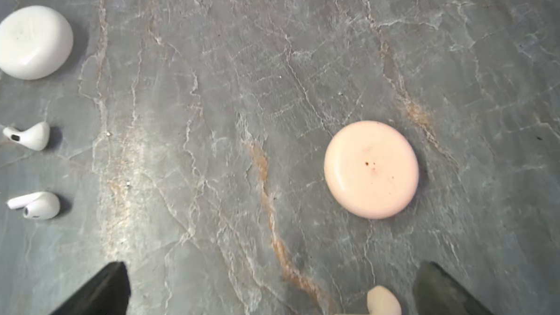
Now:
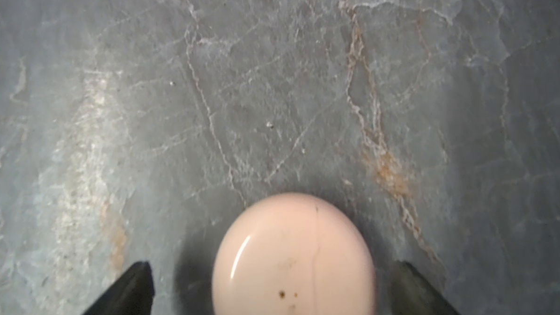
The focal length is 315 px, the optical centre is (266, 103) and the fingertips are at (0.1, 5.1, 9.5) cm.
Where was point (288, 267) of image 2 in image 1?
[368, 150]
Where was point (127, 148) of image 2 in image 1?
[260, 113]
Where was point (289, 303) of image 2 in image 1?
[371, 167]
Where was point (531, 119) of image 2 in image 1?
[494, 76]
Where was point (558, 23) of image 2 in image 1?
[501, 22]
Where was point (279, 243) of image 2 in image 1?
[360, 142]
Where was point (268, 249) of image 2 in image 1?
[355, 146]
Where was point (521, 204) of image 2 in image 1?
[497, 123]
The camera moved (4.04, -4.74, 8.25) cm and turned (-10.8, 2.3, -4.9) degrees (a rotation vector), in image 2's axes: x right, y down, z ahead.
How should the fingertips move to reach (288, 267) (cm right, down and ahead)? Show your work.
In image 1: (368, 150)
Lens distortion: small
Without the rotation = (368, 150) rotated by (10.8, -2.3, 4.9) degrees = (351, 98)
Parallax in y = 98 - 267 = -169 px
Pixels from centre = 98 - 103 = -5 px
Depth = (focal length * move down - pixels from centre * move ahead) / parallax = (315 * (-4.74) - (-5) * 8.25) / (-169) = (-1493.1 - (-41.25)) / (-169) = -1451.85 / (-169) = 8.6 cm
Right of the camera ≈ 0.6 cm
Down from the camera ≈ 4.2 cm
From the fingertips = (right, down, depth) - fingertips = (0.6, 4.2, 8.6) - (0.1, 5.1, 9.5) = (0.5, -0.9, -0.9) cm
Would the fingertips close on that exact spot? maybe
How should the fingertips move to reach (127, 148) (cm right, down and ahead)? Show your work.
In image 1: (260, 113)
Lens distortion: small
Without the rotation = (260, 113) rotated by (10.8, -2.3, 4.9) degrees = (249, 52)
Parallax in x = 249 - 127 = 122 px
Pixels from centre = 249 - 266 = -17 px
Depth = (focal length * move right - pixels from centre * move ahead) / parallax = (315 * 4.04 - (-17) * 8.25) / 122 = (1272.6 - (-140.25)) / 122 = 1412.85 / 122 = 11.6 cm
Right of the camera ≈ -5.1 cm
Down from the camera ≈ 1.5 cm
From the fingertips = (right, down, depth) - fingertips = (-5.1, 1.5, 11.6) - (0.1, 5.1, 9.5) = (-5.2, -3.6, 2.1) cm
Would the fingertips close on that exact spot? no
